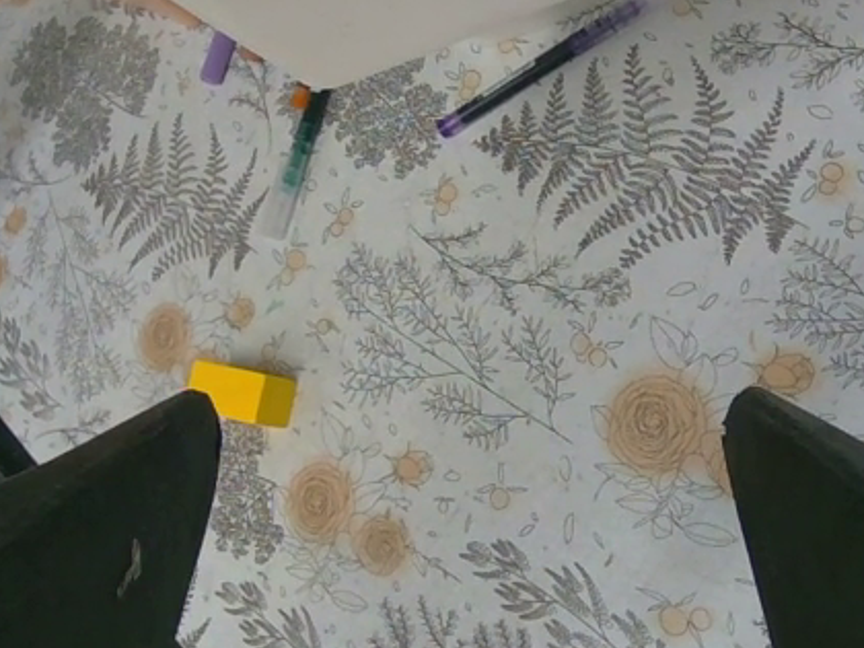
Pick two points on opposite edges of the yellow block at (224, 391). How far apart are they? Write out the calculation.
Actual span ≈ 5.6 cm
Edge pixels: (187, 383), (290, 405)
Span in the image = √((290 − 187)² + (405 − 383)²) = 105 px
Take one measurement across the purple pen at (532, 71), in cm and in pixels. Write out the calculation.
Actual span ≈ 11.4 cm
Edge pixels: (441, 132), (642, 0)
Span in the image = √((642 − 441)² + (132 − 0)²) = 240 px
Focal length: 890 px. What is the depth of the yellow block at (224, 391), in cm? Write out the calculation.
Distance from the camera = focal length × actual span ÷ span in the image = 890 × 5.6 ÷ 105 = 47.5 cm
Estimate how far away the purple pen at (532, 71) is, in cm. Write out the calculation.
Distance from the camera = focal length × actual span ÷ span in the image = 890 × 11.4 ÷ 240 = 42.3 cm
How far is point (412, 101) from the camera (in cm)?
46.3
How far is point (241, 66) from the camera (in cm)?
52.7
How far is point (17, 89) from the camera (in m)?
0.629
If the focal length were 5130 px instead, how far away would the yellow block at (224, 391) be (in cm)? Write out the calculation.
Distance from the camera = focal length × actual span ÷ span in the image = 5130 × 5.6 ÷ 105 = 273.6 cm
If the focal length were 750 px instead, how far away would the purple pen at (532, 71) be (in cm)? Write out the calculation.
Distance from the camera = focal length × actual span ÷ span in the image = 750 × 11.4 ÷ 240 = 35.6 cm
